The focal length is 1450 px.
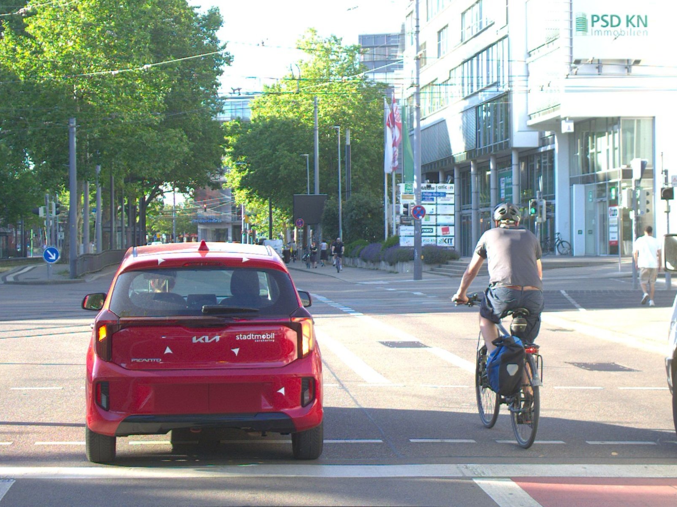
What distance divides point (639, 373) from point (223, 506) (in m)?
10.0

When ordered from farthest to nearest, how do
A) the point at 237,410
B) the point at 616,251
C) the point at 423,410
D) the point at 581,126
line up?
the point at 616,251 → the point at 581,126 → the point at 423,410 → the point at 237,410

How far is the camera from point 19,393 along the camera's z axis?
14248 millimetres

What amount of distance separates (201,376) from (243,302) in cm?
55

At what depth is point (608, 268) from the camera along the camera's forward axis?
197ft

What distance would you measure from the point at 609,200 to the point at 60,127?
86.8ft

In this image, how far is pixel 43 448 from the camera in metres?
10.5

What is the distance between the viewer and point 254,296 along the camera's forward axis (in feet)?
30.8

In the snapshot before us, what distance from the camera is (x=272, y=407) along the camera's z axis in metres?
9.19

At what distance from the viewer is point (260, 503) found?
8.41 meters

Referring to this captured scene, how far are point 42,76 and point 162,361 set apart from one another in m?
55.8

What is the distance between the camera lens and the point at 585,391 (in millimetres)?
14948

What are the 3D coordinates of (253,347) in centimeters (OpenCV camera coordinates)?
(-54, 59, 922)

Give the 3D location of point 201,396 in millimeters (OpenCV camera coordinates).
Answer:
(-871, 904, 9215)

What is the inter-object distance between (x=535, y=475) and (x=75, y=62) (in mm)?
54939

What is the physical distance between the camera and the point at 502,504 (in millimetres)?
8451

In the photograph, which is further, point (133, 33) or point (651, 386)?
point (133, 33)

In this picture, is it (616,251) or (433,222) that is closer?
(433,222)

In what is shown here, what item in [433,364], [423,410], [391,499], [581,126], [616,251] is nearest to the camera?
[391,499]

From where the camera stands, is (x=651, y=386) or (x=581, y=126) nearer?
(x=651, y=386)

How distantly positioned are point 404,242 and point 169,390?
6336 cm

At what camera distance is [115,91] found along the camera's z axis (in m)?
61.4

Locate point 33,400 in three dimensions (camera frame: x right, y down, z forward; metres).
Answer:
(-2.87, 1.38, 13.60)
